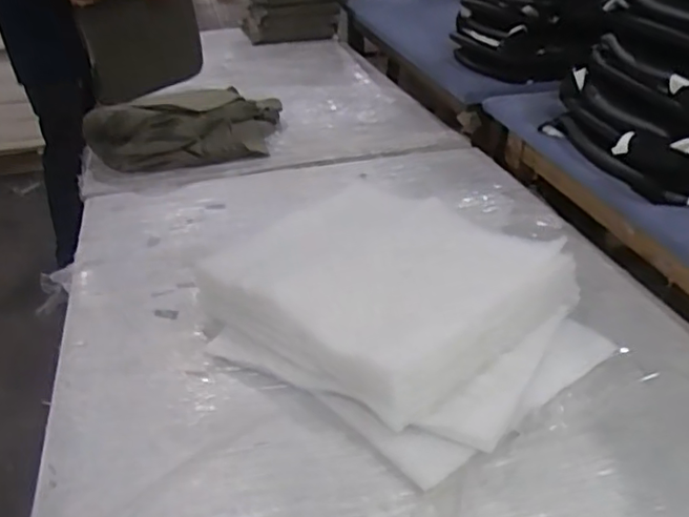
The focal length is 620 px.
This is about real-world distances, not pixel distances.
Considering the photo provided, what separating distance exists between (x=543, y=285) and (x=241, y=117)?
1141mm

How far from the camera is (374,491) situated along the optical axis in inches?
35.28

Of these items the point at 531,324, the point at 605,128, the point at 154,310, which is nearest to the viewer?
the point at 531,324

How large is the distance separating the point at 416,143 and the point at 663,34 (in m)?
0.734

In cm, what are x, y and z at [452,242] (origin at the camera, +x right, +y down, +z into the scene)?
(20.3, -3.1, 118.6)

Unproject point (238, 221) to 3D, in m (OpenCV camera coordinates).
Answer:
(-0.267, -0.094, 1.542)

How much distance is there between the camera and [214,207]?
1621mm

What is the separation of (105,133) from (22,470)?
0.979m

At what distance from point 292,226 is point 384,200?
0.754 ft

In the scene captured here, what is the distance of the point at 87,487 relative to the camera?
0.893 meters

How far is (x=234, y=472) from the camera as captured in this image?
3.025ft

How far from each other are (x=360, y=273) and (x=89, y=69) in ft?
5.930

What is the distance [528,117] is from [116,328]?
1379 mm

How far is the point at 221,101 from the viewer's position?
1.969 m

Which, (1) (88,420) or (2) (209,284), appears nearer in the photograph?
(1) (88,420)

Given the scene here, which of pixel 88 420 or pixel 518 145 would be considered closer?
pixel 88 420

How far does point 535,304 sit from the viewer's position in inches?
44.44

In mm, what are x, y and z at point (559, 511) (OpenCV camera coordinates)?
(299, 354, 886)

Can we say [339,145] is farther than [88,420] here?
Yes

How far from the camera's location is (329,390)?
3.370 ft

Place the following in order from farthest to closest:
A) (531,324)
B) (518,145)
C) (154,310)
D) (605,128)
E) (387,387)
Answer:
(518,145) → (605,128) → (154,310) → (531,324) → (387,387)

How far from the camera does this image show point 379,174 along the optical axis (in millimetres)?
1783

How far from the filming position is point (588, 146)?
5.023 feet
